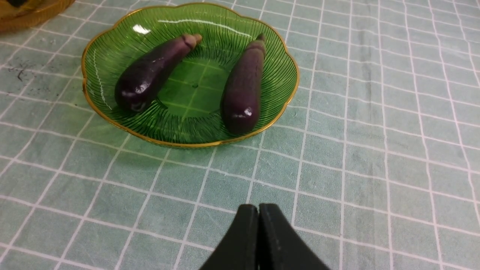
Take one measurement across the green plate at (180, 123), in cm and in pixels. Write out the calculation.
Physical size ≈ 24.6 cm
Edge pixels: (83, 84), (297, 66)
Size in pixels = √((297 - 83)² + (84 - 66)²) = 215 px
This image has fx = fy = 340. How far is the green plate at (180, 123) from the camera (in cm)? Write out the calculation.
Depth = focal length · physical size / size in pixels = 340 · 24.6 / 215 = 38.9 cm
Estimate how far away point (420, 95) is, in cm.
46.5
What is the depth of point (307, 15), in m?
0.564
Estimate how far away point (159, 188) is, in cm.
33.9
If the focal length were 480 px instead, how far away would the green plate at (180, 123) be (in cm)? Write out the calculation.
Depth = focal length · physical size / size in pixels = 480 · 24.6 / 215 = 54.9 cm
